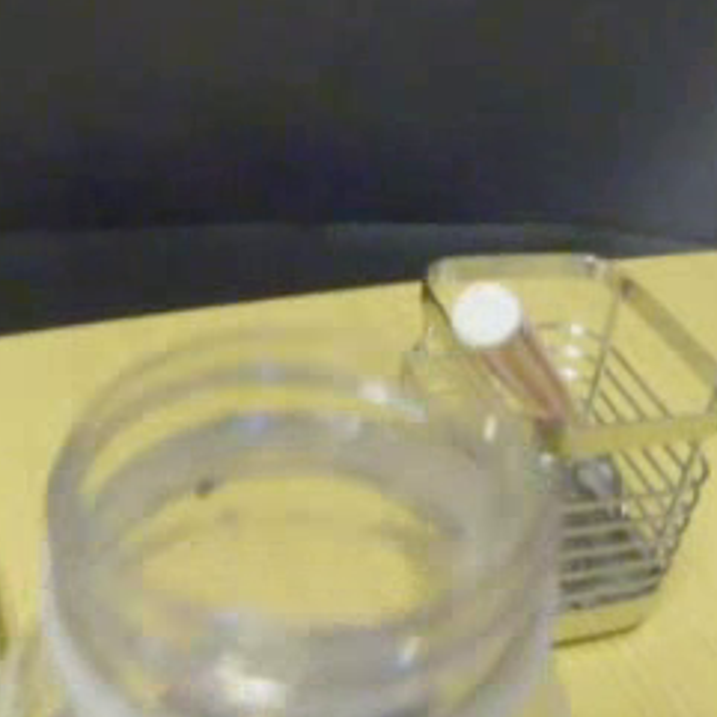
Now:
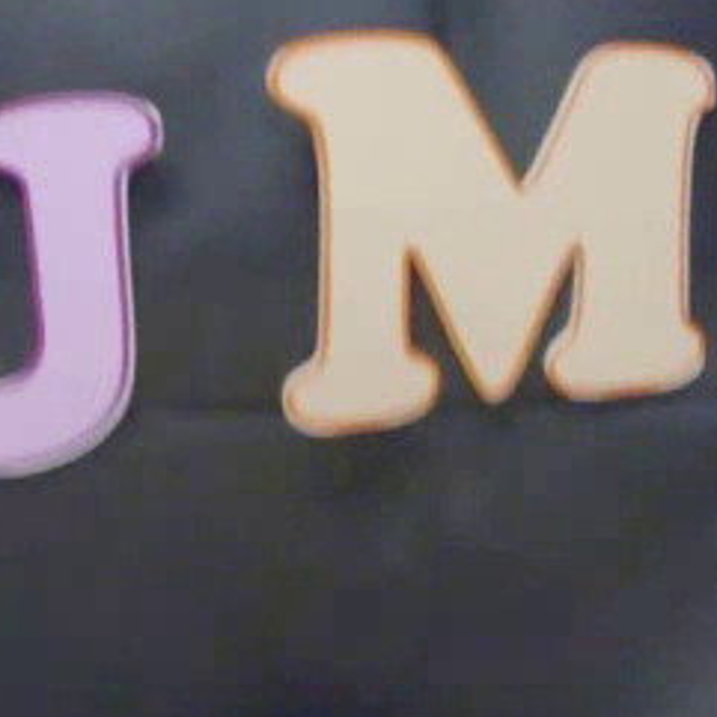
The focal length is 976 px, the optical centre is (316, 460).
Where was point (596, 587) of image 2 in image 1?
[573, 7]
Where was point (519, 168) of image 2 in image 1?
out of view
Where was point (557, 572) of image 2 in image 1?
out of view
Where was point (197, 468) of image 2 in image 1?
out of view
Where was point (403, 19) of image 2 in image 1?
out of view
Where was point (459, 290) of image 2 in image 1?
out of view
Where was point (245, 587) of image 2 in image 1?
out of view
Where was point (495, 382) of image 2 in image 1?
out of view
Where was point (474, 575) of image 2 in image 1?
out of view
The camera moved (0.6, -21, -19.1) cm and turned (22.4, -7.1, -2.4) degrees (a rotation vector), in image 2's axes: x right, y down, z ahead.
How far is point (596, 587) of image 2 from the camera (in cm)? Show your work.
In image 1: (573, 7)
Lens distortion: too large to triangulate
Estimated depth: about 77.1 cm
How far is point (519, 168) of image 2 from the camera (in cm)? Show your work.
In image 1: out of view, so can't triangulate
Estimated depth: about 66.5 cm
